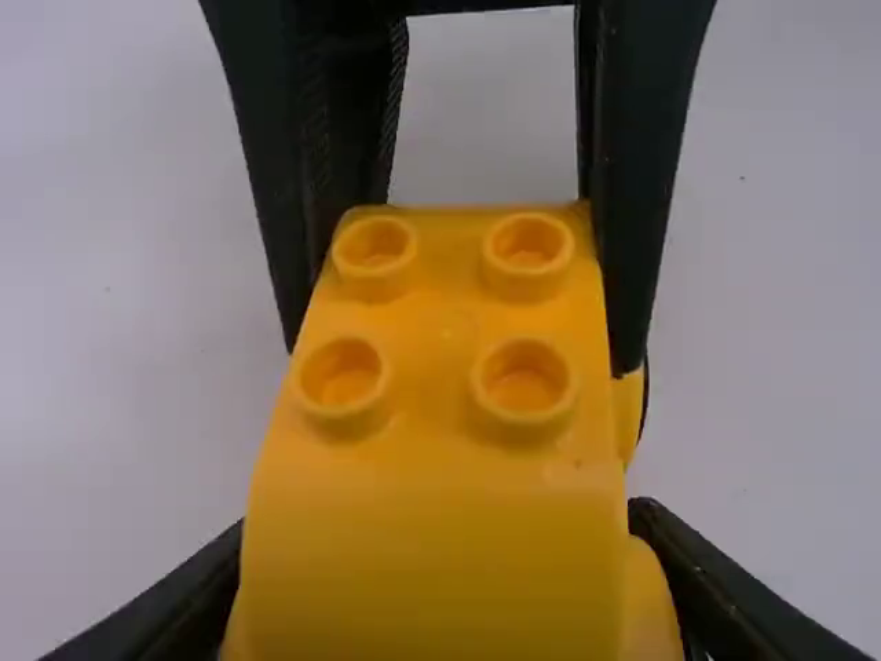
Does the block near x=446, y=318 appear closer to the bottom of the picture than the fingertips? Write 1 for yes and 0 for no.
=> 0
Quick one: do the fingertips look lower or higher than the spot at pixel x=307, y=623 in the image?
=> higher
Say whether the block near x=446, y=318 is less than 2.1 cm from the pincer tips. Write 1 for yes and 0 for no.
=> 0
